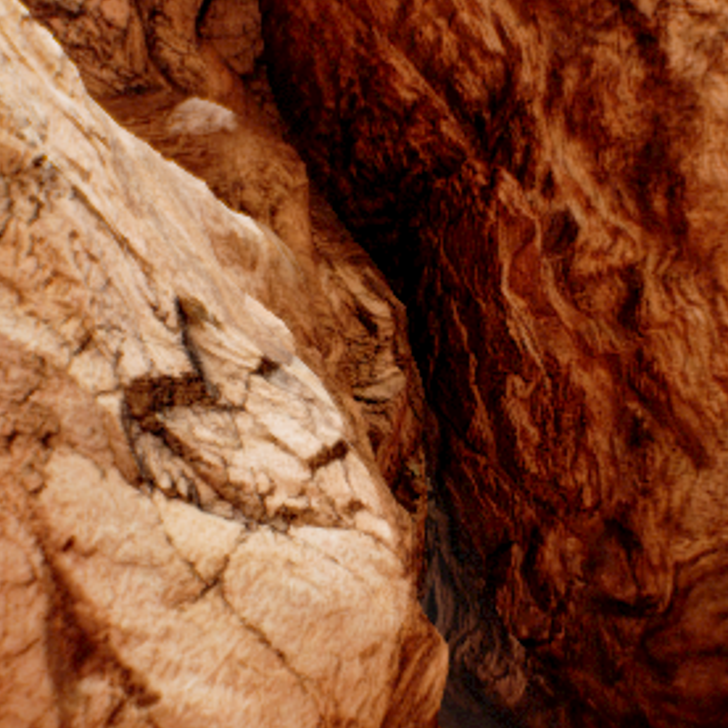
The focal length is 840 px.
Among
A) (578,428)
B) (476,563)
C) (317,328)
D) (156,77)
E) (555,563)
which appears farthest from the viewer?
(476,563)

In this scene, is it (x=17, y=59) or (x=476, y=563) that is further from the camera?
(x=476, y=563)

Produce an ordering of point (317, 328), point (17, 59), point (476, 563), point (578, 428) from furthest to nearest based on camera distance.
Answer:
point (476, 563) → point (578, 428) → point (317, 328) → point (17, 59)

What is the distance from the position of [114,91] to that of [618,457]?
1171 centimetres

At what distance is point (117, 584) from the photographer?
5.49m

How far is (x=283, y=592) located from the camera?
6.35 meters

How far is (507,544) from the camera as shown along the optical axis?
17.9 m

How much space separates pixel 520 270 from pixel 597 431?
3422 millimetres

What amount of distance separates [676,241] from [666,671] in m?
7.65

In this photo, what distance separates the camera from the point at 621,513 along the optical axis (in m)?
14.8

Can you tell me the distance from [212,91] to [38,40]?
11.9 meters

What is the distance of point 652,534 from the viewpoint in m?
14.2

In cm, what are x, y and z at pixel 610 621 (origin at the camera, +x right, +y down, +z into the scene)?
(475, 489, 1547)

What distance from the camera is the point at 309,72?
66.6 ft

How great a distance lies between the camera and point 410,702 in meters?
7.44

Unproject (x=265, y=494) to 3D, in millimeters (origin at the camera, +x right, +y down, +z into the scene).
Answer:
(-736, 1048, 6821)

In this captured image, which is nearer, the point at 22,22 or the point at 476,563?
the point at 22,22

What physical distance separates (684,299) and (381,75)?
8.81 m

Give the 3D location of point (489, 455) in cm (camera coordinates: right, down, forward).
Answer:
(277, 196, 1772)

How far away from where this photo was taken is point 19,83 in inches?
264

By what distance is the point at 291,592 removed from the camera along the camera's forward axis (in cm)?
640

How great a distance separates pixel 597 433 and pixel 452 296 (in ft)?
15.5
